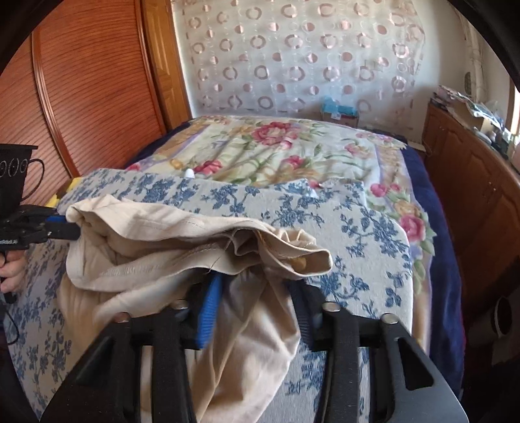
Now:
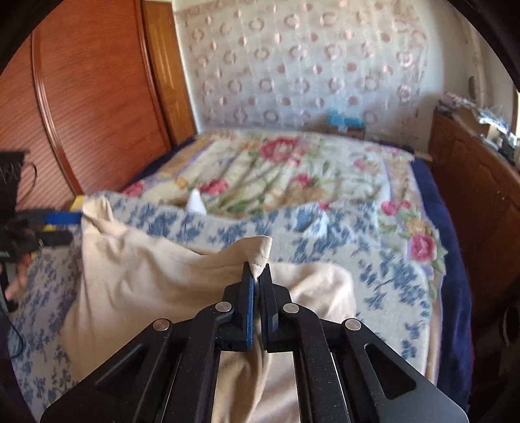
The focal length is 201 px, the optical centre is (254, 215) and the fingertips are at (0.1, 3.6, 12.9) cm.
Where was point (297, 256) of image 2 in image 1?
[282, 209]
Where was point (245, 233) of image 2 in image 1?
[235, 191]
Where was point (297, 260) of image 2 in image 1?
[283, 213]
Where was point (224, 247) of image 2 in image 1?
[216, 205]
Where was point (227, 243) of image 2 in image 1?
[219, 200]
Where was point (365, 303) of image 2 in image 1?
[346, 250]
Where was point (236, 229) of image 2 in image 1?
[227, 189]
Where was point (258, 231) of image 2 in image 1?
[247, 190]
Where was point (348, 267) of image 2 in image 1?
[330, 220]
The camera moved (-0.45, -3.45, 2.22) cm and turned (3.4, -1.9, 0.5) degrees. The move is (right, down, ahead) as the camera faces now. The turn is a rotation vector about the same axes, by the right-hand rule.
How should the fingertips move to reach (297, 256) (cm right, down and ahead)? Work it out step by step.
Match in image 1: (282, 209)
Lens distortion: small
With the camera's turn undone = (282, 209) rotated by (-3.4, 1.9, -0.5) degrees = (289, 221)
Shift in y = 221 − 256 = -35 px
Pixels from centre = 221 − 215 = 6 px
Depth = (focal length × move down − pixels from centre × move ahead) ÷ shift = (201 × (-3.45) − 6 × 2.22) ÷ (-35) = (-693.45 − 13.32) ÷ (-35) = -706.77 ÷ (-35) = 20.2 cm
Right of the camera = (x − centre x) × depth ÷ focal length = (297 − 254) × 20.2 ÷ 201 = 4.3 cm
Down from the camera = (y − centre y) × depth ÷ focal length = (256 − 215) × 20.2 ÷ 201 = 4.1 cm
From the fingertips = (right, down, depth) − fingertips = (4.3, 4.1, 20.2) − (0.1, 3.6, 12.9) = (4.2, 0.5, 7.3) cm
Between the fingers? no
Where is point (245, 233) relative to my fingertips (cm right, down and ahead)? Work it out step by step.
Match in image 1: (235, 191)
Lens distortion: small
With the camera's turn undone = (235, 191) rotated by (-3.4, 1.9, -0.5) degrees = (242, 203)
Shift in y = 203 − 233 = -30 px
Pixels from centre = 203 − 215 = -12 px
Depth = (focal length × move down − pixels from centre × move ahead) ÷ shift = (201 × (-3.45) − (-12) × 2.22) ÷ (-30) = (-693.45 − (-26.64)) ÷ (-30) = -666.81 ÷ (-30) = 22.2 cm
Right of the camera = (x − centre x) × depth ÷ focal length = (245 − 254) × 22.2 ÷ 201 = -1.0 cm
Down from the camera = (y − centre y) × depth ÷ focal length = (233 − 215) × 22.2 ÷ 201 = 2.0 cm
From the fingertips = (right, down, depth) − fingertips = (-1.0, 2.0, 22.2) − (0.1, 3.6, 12.9) = (-1.1, -1.6, 9.3) cm
Between the fingers? no
